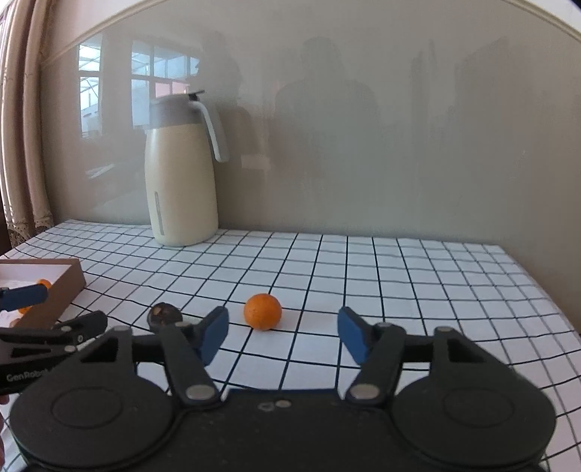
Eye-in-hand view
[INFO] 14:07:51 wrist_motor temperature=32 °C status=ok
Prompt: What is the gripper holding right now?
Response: Nothing.

Prompt: The dark brown round fruit located at x=165, y=314 is how far from the camera?
Response: 26.4 cm

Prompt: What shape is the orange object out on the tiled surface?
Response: It is round, like a ball.

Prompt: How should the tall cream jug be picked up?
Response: Grip it firmly by its handle and keep it upright so it doesn't tip over.

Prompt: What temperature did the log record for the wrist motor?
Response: The log recorded a wrist motor temperature of 32 °C.

Prompt: Where along the depth axis is the spot located at x=102, y=289, counting from the camera?
Response: 34.3 cm

